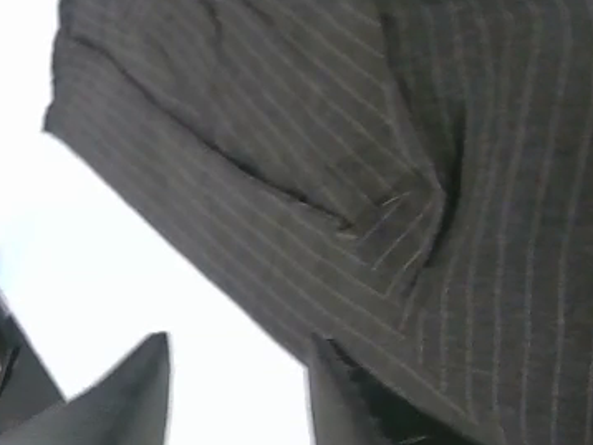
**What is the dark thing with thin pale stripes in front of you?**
It is a piece of striped fabric that looks like a garment.

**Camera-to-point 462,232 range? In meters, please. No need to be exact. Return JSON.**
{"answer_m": 0.29}

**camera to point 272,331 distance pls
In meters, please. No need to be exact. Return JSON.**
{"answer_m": 0.37}

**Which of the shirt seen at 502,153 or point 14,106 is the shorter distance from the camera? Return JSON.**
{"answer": "shirt seen at 502,153"}

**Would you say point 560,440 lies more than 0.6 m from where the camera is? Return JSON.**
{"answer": false}

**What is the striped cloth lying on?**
The striped cloth is lying on a white surface.

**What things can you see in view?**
I can see a dark pinstriped cloth, a white surface, and the dark tips of my gripper.

